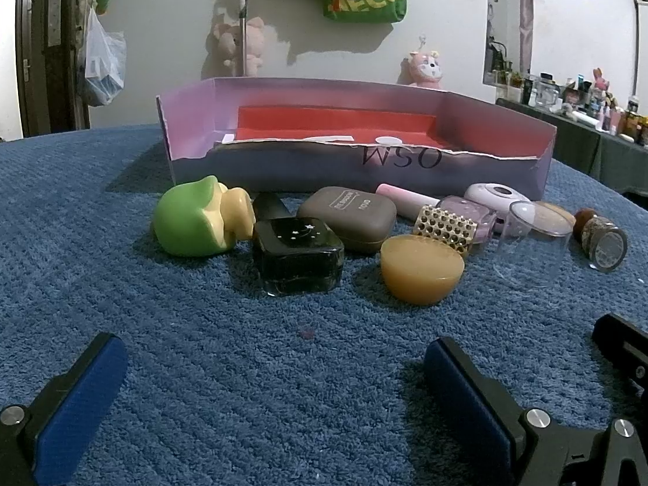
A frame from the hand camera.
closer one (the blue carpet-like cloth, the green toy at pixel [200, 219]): the blue carpet-like cloth
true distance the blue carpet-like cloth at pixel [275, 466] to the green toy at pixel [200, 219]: 10.6 centimetres
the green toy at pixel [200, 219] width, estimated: 4.8 centimetres
